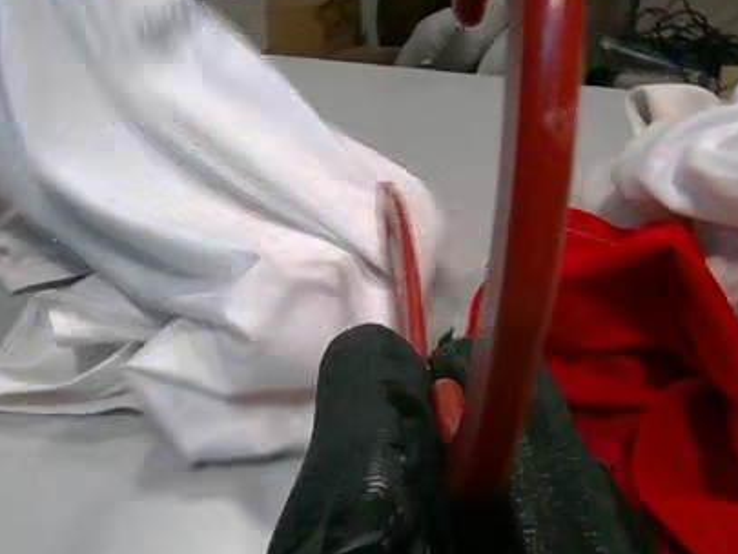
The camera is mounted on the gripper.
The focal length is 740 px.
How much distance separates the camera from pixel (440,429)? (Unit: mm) approximately 71 mm
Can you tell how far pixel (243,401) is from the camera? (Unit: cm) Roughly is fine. approximately 25 cm
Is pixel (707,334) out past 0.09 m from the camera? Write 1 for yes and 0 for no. 1
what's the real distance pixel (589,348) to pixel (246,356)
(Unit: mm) approximately 114 mm
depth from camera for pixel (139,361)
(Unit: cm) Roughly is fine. approximately 25 cm
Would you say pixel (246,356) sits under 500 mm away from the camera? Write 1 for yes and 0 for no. 1
